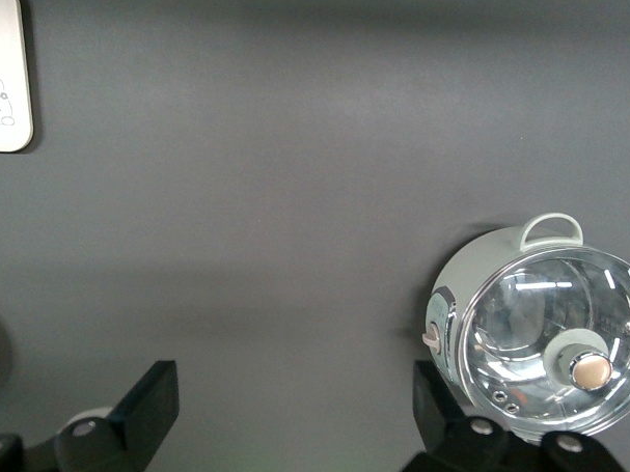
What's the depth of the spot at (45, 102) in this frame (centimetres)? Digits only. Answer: 54.4
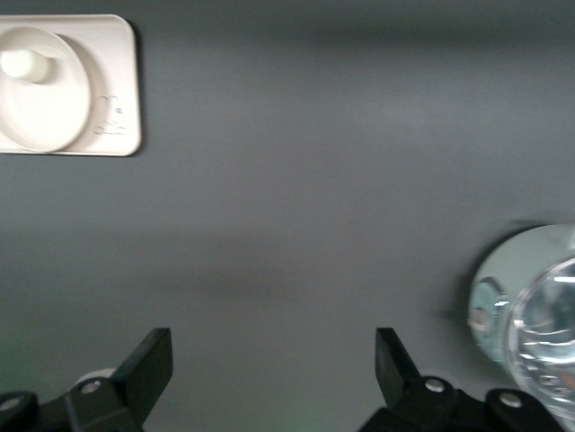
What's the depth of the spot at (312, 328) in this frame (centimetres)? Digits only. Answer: 62.4
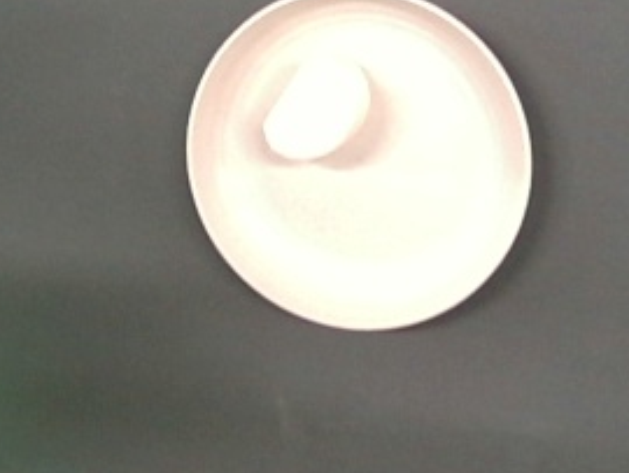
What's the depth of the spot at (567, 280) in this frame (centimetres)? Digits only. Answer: 51.8
